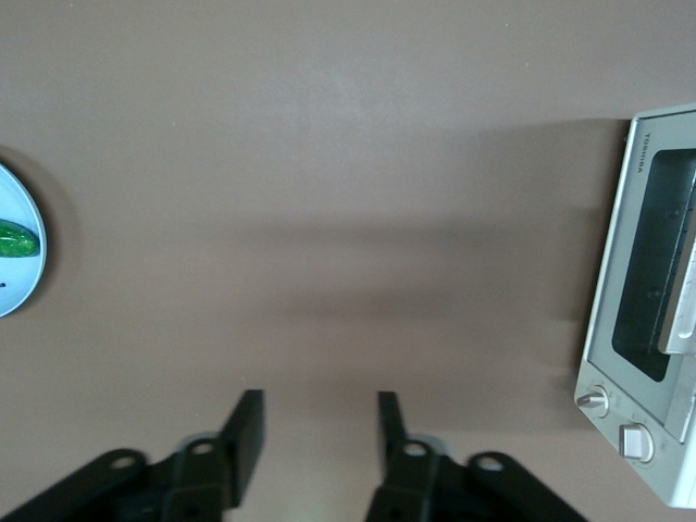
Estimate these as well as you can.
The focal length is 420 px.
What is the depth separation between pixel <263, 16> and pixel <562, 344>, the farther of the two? How much farther pixel <562, 344> is than pixel <263, 16> from the camera: 3 inches.
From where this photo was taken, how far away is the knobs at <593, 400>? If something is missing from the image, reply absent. The knobs at <593, 400> appears at a camera distance of 19 inches.
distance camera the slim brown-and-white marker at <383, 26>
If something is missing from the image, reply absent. absent
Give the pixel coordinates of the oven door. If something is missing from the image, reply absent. <644, 272>
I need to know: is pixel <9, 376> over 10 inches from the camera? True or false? true
